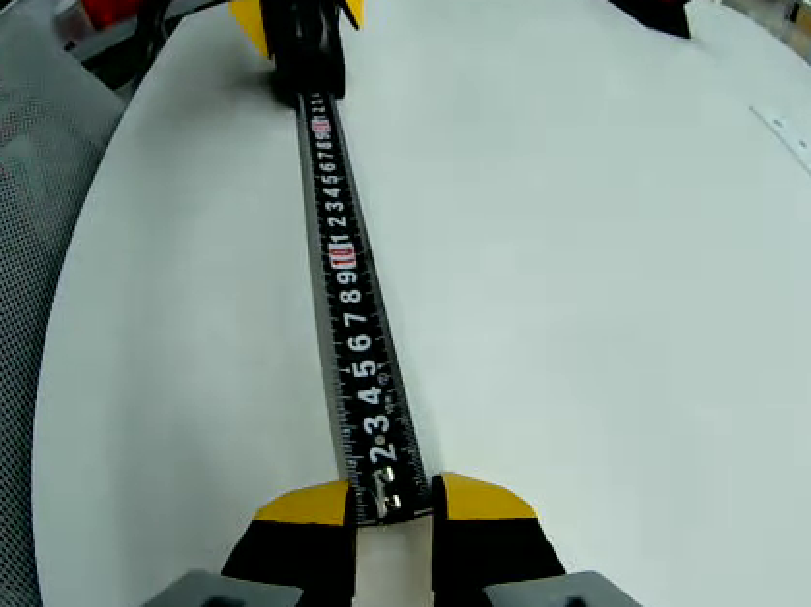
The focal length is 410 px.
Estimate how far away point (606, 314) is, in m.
0.156
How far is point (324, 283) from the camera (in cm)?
15.8
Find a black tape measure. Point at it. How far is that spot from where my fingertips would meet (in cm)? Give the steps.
Where the fingertips would meet: at (407, 464), depth ~ 12.5 cm
Black tape measure: at (376, 433), depth ~ 12.3 cm
Forward = object depth - fingertip depth = 12.3 - 12.5 = -0.2 cm
Right of the fingertips ~ -1.0 cm
Down from the fingertips ~ -1.2 cm
Total distance = sqrt(forward**2 + right**2 + down**2) = sqrt((-0.2)**2 + (-1.0)**2 + (-1.2)**2) = 1.6 cm
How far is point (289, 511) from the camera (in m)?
0.080
